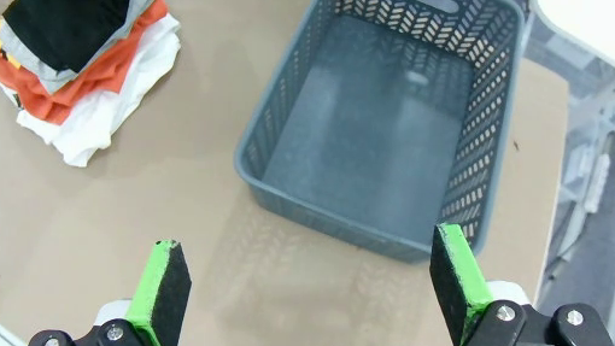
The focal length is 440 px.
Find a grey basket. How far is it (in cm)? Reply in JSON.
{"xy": [373, 141], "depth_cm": 50.5}
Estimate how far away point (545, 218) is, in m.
0.492
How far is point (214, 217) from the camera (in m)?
0.455
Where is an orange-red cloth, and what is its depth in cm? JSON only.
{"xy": [105, 75], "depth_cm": 42.3}
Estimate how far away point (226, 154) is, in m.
0.483
